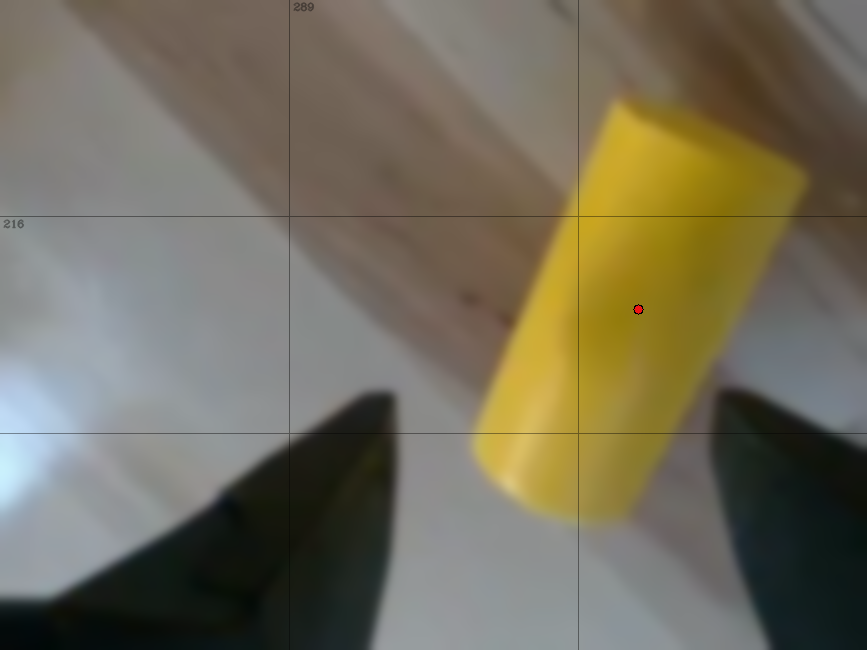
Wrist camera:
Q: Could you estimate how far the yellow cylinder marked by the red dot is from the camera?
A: That's 113 millimeters.
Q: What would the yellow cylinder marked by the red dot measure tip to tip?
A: I make the yellow cylinder marked by the red dot about 63 millimeters.
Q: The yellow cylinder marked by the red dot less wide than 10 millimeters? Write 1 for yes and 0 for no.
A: 0
